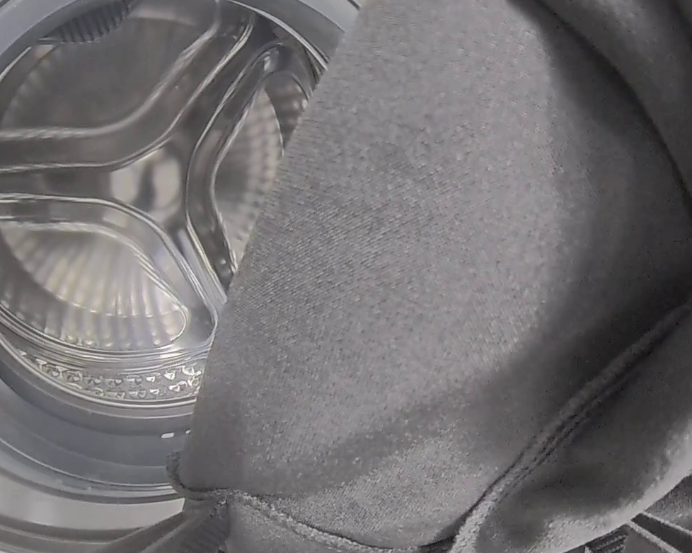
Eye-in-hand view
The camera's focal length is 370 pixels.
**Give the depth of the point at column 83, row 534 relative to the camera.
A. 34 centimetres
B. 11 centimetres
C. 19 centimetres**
C. 19 centimetres

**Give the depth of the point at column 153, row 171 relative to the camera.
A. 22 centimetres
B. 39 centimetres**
B. 39 centimetres

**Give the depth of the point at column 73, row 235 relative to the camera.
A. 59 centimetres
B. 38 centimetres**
B. 38 centimetres

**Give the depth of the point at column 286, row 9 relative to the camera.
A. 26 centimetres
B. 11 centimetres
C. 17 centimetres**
C. 17 centimetres

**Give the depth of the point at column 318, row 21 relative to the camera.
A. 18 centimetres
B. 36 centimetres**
A. 18 centimetres

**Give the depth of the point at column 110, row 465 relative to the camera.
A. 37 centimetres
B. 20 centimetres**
B. 20 centimetres

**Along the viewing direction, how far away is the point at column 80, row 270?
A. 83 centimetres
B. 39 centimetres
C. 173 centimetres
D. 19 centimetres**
B. 39 centimetres

